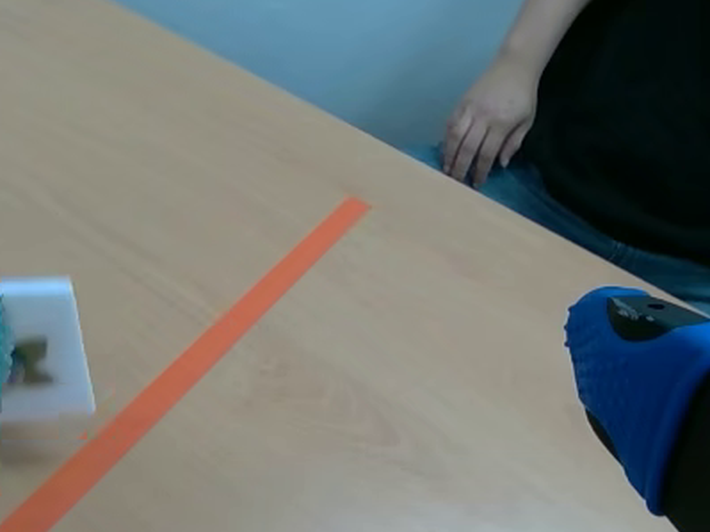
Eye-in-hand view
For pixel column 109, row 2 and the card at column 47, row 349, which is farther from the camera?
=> pixel column 109, row 2
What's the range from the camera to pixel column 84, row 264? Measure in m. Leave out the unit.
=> 0.458
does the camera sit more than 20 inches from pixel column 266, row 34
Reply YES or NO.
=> YES
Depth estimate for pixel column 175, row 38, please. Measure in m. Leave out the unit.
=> 0.693
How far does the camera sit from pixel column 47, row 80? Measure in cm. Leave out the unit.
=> 59.3
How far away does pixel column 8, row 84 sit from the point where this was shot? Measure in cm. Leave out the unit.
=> 57.7
